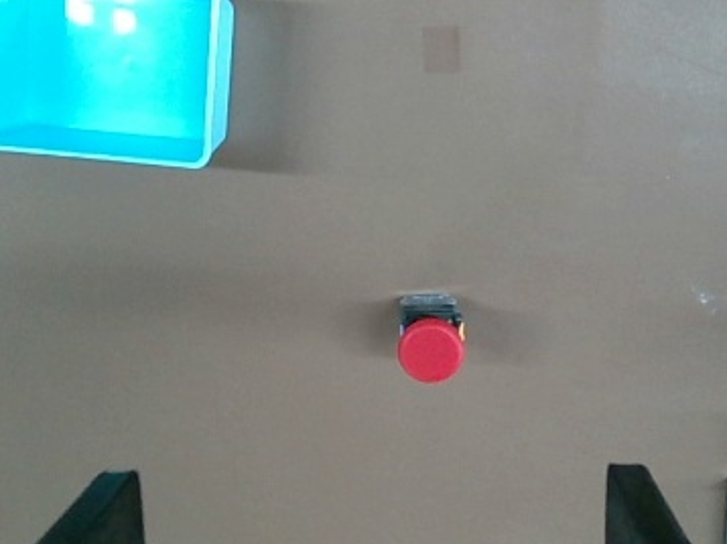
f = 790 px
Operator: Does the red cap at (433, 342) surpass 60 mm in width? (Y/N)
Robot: N
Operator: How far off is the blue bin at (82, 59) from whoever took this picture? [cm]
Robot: 50.4
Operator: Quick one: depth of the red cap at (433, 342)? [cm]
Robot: 46.1
